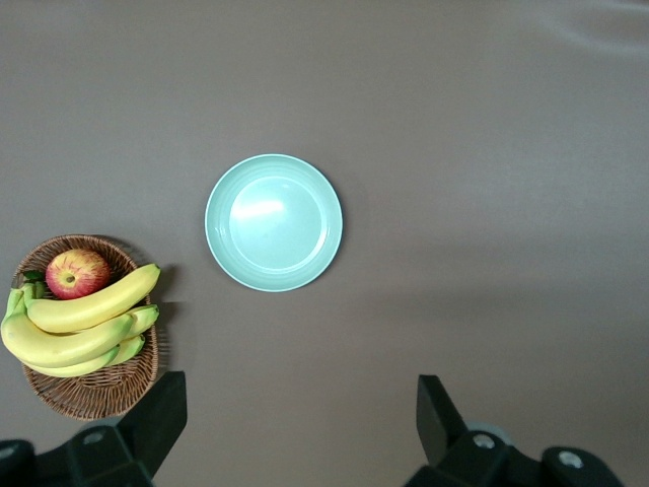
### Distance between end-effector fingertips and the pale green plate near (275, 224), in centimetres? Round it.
about 44 cm

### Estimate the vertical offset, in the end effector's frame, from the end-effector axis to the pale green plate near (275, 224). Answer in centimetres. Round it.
6 cm up

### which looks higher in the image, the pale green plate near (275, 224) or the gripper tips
the pale green plate near (275, 224)

